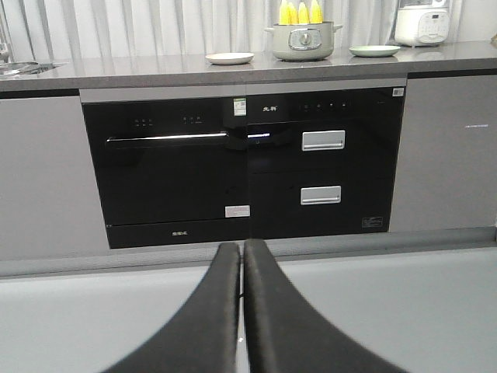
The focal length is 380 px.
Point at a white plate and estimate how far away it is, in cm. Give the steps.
Pixel: (231, 58)
Opposite edges: (206, 59), (252, 59)
Span in pixels = 252 - 206 = 46 px
Physical span ≈ 18.0 cm
Depth = focal length * physical span / span in pixels = 380 * 18.0 / 46 = 148.7 cm
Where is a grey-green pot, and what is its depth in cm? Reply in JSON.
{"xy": [303, 40], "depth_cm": 141.1}
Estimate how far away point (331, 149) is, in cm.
148.6
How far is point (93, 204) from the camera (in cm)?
150.3
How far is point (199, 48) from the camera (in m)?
1.91
